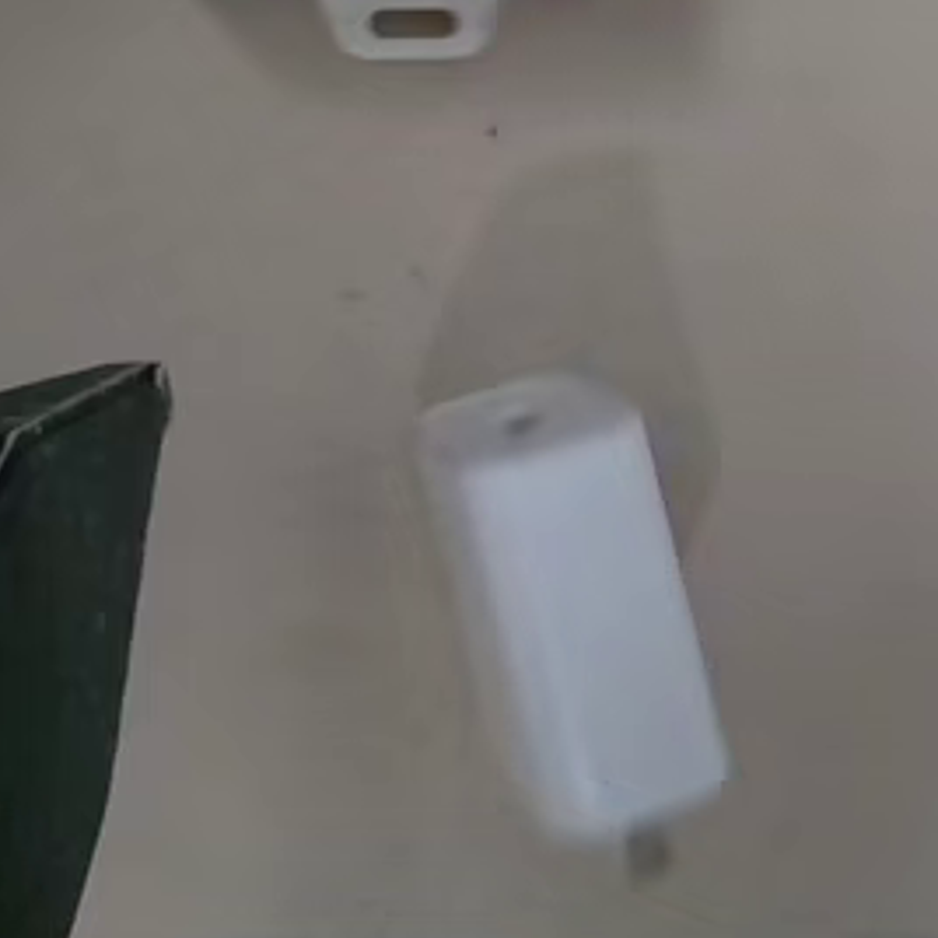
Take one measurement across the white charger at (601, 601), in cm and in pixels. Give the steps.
True span ≈ 2.8 cm
Edges: (467, 635), (684, 581)
Apparent span = sqrt((684 - 467)^2 + (635 - 581)^2) = 224 px
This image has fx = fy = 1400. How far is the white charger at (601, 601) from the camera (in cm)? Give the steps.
Distance = focal length * true span / apparent span = 1400 * 2.8 / 224 = 17.5 cm
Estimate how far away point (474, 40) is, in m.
0.190
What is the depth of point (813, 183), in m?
0.208
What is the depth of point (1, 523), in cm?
7.2
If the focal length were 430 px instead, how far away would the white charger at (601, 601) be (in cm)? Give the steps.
Distance = focal length * true span / apparent span = 430 * 2.8 / 224 = 5.4 cm
